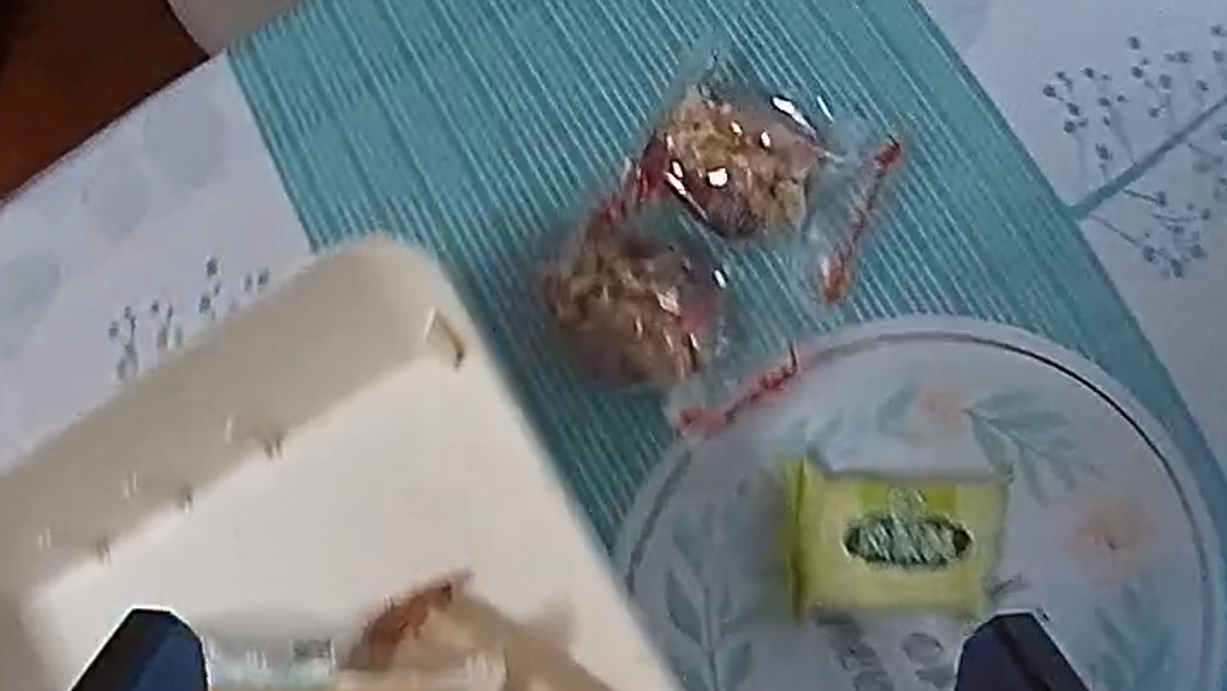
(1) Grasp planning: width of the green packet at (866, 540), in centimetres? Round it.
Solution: 4cm.
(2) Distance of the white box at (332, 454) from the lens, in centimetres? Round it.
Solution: 34cm.
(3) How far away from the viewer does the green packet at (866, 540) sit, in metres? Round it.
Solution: 0.30m.
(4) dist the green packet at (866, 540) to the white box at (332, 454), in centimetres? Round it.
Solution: 17cm.
